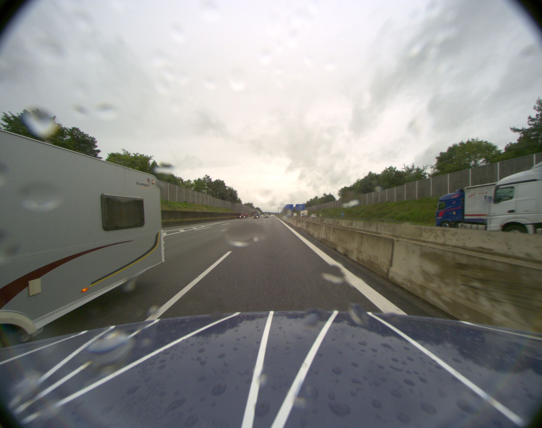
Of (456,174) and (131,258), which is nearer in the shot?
(131,258)

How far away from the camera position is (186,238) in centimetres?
1461

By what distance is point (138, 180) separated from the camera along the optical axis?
3837 millimetres

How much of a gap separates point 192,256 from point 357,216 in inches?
2002

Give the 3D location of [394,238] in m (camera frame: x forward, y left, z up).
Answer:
(10.32, -6.63, -1.20)

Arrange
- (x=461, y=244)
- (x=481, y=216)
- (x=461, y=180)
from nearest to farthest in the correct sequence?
(x=461, y=244) < (x=481, y=216) < (x=461, y=180)

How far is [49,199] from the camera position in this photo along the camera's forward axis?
7.50ft

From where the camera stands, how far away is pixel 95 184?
2.88 m

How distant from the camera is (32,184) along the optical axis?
2116 mm

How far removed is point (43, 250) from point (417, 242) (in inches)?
445

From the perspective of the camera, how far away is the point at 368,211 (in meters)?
57.2

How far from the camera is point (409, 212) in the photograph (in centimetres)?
3822

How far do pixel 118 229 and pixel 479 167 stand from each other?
154 feet

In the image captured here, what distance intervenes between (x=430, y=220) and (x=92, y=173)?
41127mm

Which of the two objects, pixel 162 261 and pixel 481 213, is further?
pixel 481 213

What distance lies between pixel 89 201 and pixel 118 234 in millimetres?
829

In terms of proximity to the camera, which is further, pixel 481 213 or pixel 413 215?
pixel 413 215

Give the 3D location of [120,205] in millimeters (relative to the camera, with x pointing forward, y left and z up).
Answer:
(3337, 2666, 177)

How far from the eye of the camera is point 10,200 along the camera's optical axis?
1966 millimetres

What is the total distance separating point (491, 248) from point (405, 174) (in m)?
59.3

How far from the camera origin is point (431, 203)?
122ft

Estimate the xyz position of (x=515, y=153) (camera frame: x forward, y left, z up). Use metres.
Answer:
(28.25, -36.12, 9.36)

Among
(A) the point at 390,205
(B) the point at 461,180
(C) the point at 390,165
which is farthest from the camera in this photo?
(C) the point at 390,165
